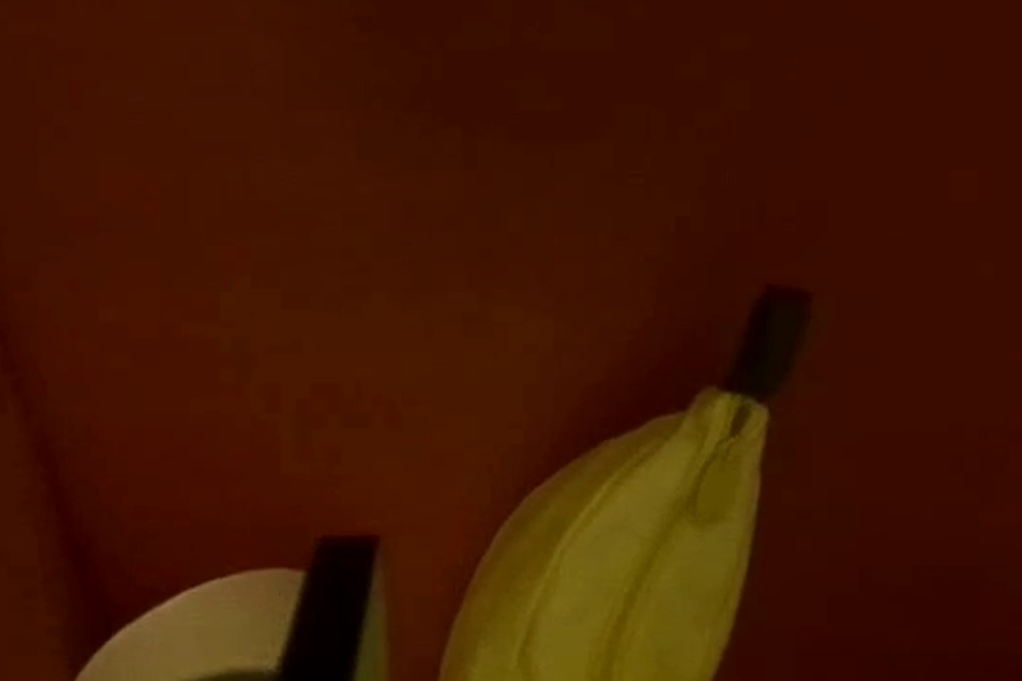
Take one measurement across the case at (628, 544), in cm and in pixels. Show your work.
Actual span ≈ 7.8 cm
Opposite edges: (527, 497), (740, 596)
Span in the image = √((740 - 527)² + (596 - 497)²) = 235 px
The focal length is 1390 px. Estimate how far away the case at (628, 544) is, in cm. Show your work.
Depth = focal length · actual span / span in the image = 1390 · 7.8 / 235 = 46.1 cm
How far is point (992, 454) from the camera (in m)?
0.515
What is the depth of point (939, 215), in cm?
49.2
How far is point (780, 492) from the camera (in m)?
0.509
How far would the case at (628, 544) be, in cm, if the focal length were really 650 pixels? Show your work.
Depth = focal length · actual span / span in the image = 650 · 7.8 / 235 = 21.6 cm
